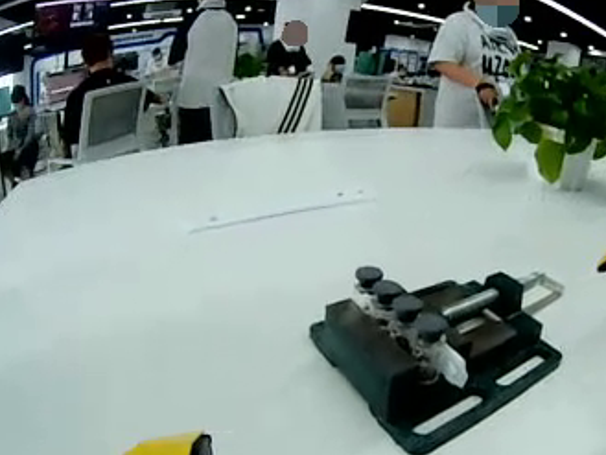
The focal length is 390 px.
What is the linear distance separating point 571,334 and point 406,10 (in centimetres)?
597.7

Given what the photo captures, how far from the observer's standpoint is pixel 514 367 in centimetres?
23.8

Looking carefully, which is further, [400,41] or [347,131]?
[400,41]

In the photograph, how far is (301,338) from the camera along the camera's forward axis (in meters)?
0.298

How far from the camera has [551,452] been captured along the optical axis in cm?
16.8

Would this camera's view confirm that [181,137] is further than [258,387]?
Yes

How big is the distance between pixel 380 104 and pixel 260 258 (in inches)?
108.85

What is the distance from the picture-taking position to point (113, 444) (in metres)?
0.204

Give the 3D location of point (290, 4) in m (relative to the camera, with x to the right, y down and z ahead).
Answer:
(-0.369, -2.947, 4.634)

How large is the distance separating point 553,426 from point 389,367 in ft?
0.390

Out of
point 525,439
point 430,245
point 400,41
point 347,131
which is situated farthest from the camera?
point 400,41

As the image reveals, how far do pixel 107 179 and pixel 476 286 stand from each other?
81.0cm

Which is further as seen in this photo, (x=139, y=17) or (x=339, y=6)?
(x=139, y=17)

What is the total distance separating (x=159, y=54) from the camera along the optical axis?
17.396ft

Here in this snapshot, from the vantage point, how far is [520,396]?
215 millimetres

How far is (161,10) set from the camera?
5.386 meters

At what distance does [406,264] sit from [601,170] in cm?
96.4

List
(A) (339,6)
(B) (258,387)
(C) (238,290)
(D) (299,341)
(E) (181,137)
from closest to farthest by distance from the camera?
1. (B) (258,387)
2. (D) (299,341)
3. (C) (238,290)
4. (E) (181,137)
5. (A) (339,6)

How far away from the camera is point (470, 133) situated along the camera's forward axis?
1300 mm

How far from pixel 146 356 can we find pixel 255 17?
653.8cm

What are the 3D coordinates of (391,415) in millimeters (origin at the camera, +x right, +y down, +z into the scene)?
(47, 110, 205)

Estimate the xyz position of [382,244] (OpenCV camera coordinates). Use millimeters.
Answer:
(93, 19, 452)

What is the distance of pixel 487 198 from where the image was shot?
0.611 m
